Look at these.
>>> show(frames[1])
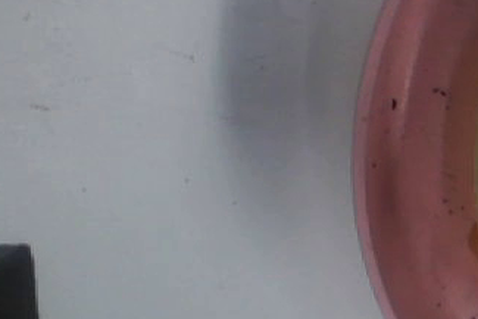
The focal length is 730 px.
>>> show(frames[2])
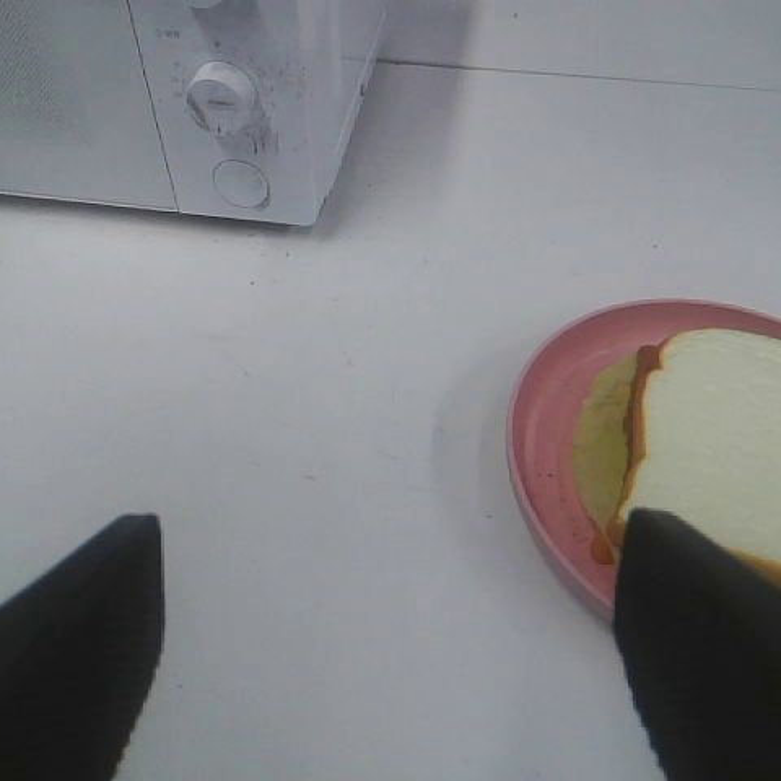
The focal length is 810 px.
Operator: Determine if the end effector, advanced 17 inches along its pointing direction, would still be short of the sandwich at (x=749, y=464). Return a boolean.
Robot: False
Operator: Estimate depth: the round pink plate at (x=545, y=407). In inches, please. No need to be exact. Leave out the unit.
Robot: 17
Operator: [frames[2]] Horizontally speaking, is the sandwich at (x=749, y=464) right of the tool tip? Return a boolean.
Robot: True
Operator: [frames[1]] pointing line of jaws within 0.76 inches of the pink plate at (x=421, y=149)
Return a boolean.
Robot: False
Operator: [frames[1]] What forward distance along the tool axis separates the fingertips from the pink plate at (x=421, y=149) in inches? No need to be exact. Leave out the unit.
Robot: 3
